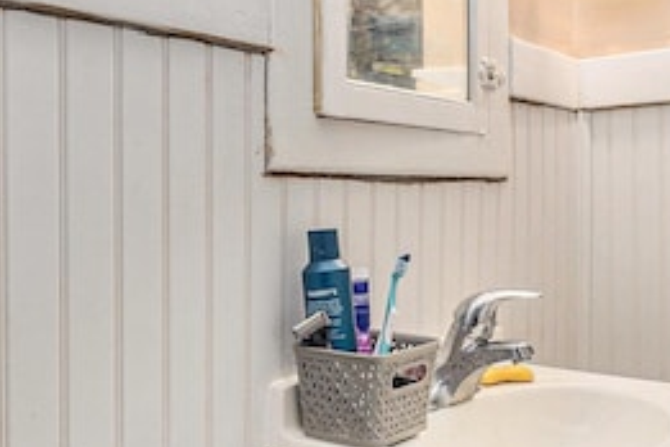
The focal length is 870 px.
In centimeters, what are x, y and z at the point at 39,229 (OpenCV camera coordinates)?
(-27, 1, 89)

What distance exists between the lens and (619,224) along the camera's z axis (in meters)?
1.71

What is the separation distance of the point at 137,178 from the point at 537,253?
0.90 metres

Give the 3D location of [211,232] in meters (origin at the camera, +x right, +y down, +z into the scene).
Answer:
(-0.13, 0.01, 1.03)

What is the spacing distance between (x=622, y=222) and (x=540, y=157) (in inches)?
9.3

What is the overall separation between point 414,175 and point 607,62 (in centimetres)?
63

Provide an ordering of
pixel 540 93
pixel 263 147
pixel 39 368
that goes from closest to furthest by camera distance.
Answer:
1. pixel 39 368
2. pixel 263 147
3. pixel 540 93

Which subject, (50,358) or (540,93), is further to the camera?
(540,93)

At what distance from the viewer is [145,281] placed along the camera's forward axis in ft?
3.18

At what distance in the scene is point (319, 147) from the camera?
1144 mm

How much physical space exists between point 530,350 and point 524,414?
121mm

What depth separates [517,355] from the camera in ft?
3.97

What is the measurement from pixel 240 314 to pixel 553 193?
85 cm

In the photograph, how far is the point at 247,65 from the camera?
1066mm

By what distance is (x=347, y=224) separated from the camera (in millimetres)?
1203

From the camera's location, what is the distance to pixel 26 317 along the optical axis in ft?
2.91

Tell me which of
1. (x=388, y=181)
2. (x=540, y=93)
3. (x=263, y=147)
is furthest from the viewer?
(x=540, y=93)

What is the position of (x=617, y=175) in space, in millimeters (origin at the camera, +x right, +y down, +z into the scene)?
(579, -97, 1713)

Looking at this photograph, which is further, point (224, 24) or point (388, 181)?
point (388, 181)

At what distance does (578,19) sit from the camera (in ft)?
5.76

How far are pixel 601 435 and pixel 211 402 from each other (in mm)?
559

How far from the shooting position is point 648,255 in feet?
5.47

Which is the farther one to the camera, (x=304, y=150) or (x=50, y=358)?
(x=304, y=150)
